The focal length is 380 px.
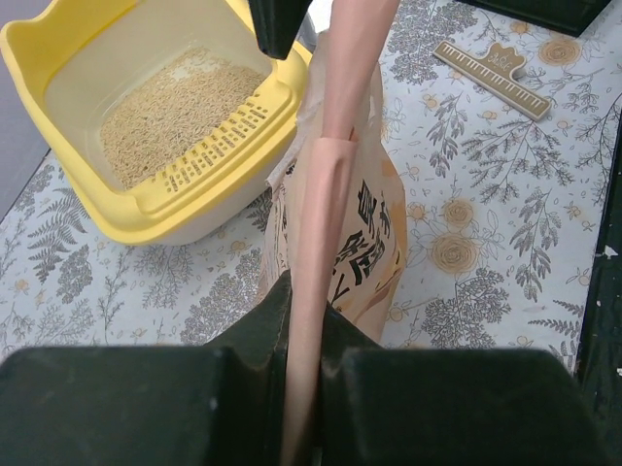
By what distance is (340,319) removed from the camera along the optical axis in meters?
0.10

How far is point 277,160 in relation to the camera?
1.225 feet

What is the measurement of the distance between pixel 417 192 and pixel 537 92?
0.551 ft

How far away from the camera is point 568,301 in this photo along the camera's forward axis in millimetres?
310

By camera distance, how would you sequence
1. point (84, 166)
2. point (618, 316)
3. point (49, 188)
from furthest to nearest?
1. point (49, 188)
2. point (84, 166)
3. point (618, 316)

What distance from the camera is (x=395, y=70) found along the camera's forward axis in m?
0.46

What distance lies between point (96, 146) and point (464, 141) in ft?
1.57

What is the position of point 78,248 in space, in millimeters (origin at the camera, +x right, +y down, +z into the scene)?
(-288, 15, 483)

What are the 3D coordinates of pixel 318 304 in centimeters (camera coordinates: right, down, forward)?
(0.3, 1.5, 8.6)

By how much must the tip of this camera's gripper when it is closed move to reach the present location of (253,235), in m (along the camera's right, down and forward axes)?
(-0.054, -0.019, 0.269)

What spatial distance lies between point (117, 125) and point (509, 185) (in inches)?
20.30

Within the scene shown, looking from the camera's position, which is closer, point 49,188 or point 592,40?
point 592,40

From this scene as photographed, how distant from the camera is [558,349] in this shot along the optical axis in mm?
299

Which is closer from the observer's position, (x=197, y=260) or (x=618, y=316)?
(x=618, y=316)

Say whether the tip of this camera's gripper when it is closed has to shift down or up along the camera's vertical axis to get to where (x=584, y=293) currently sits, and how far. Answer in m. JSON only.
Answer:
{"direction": "down", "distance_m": 0.029}

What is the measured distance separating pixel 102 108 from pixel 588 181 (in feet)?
2.02

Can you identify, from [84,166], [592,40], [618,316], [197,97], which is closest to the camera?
[618,316]

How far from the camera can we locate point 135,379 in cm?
3.2

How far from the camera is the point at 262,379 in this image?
60 mm

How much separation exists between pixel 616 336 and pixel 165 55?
0.64 metres

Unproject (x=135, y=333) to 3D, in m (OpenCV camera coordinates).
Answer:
(-0.182, 0.105, 0.410)

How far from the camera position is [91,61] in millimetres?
529

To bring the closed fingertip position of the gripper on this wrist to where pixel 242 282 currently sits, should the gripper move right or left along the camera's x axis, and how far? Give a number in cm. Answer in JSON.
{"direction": "left", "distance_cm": 6.2}

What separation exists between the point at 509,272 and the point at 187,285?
12.61 inches

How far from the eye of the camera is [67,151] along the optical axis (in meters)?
0.37

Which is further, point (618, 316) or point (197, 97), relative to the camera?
point (197, 97)

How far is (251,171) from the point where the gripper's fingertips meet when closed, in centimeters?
22.2
